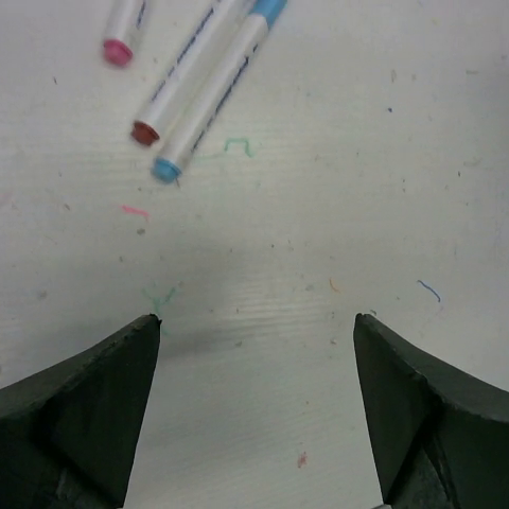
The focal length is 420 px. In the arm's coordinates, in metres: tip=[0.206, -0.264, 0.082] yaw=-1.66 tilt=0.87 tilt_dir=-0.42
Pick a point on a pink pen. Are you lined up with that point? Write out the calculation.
Pink pen: pixel (126, 23)
Where the gripper would land if lowered straight down: (219, 300)
Gap right in the image ≈ -0.044 m
Gap up in the image ≈ 0.125 m
Image right, in the arm's axes = (cos(yaw), sin(yaw)) = (cos(-1.66), sin(-1.66)) = (-0.089, -0.996)
Image up, in the arm's axes = (-sin(yaw), cos(yaw)) = (0.996, -0.089)
Move = gap right · image right + gap up · image up = -0.044 · (-0.089, -0.996) + 0.125 · (0.996, -0.089) = (0.128, 0.033) m
Goal = tip + move = (0.206, -0.264) + (0.128, 0.033) = (0.334, -0.231) m
Length of the move = √(0.128² + 0.033²) = 0.132 m
Lined up (within 0.02 m)? 0.132 ≥ 0.02, so no
